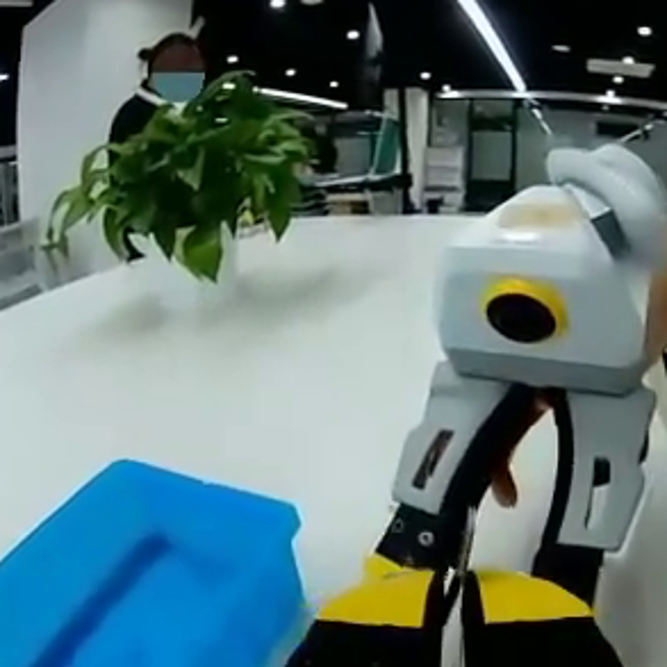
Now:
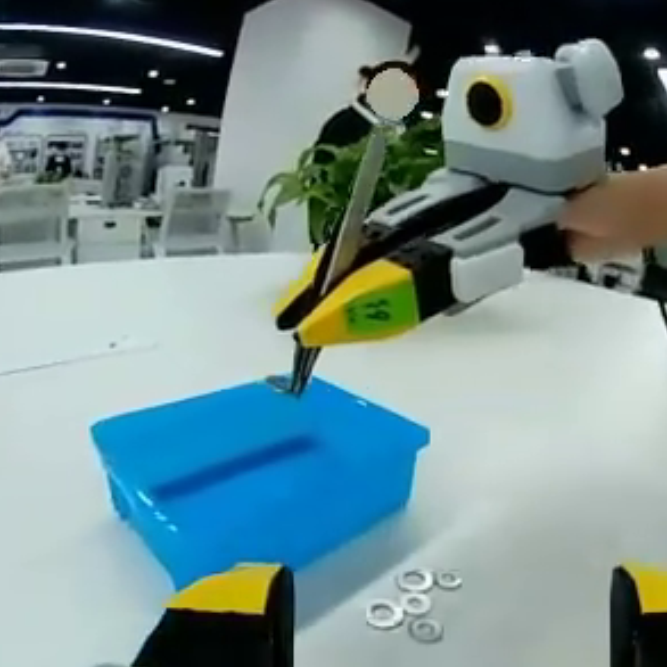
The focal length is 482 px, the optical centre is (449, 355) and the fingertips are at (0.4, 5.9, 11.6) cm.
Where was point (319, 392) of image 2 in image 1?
[149, 482]
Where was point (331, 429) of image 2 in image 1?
[181, 527]
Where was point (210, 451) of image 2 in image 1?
[58, 606]
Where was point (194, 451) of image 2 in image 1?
[40, 619]
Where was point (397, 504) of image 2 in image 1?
[292, 615]
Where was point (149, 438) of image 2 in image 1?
out of view
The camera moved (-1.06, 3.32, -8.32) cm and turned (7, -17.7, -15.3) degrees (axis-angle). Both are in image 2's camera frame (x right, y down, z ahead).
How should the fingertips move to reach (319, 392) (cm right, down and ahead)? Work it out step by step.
Match in image 1: (149, 482)
Lens distortion: large, but it has little effect on this depth
Corrected for the turn = (149, 482) rotated by (-7, 17.7, 15.3) degrees = (294, 467)
Shift in y = 467 - 392 = 75 px
Pixels from centre = 467 - 355 = 112 px
Depth = (focal length * move down - pixels from centre * move ahead) / shift = (482 * 3.32 - 112 * (-8.32)) / 75 = (1600.24 - (-931.84)) / 75 = 2532.08 / 75 = 33.8 cm
Right of the camera: about -9.3 cm
Down from the camera: about 2.7 cm
From the fingertips = (right, down, depth) - fingertips = (-9.3, 2.7, 33.8) - (0.4, 5.9, 11.6) = (-9.7, -3.2, 22.2) cm
Would the fingertips close on that exact spot? no
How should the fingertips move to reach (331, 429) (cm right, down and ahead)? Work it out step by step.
Match in image 1: (181, 527)
Lens distortion: too large to triangulate
Depth by eye: about 32.6 cm
Right of the camera: about -8.2 cm
Down from the camera: about 5.1 cm
From the fingertips = (right, down, depth) - fingertips = (-8.2, 5.1, 32.6) - (0.4, 5.9, 11.6) = (-8.6, -0.8, 21.0) cm
Would the fingertips close on that exact spot? no
